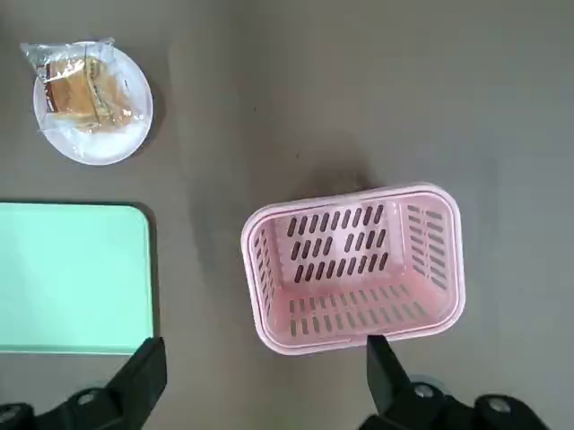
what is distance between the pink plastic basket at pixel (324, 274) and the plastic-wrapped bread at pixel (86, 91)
~44.4 cm.
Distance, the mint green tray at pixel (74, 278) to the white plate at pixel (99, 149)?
~22.6 cm.
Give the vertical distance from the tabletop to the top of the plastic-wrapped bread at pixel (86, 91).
~10.8 cm.
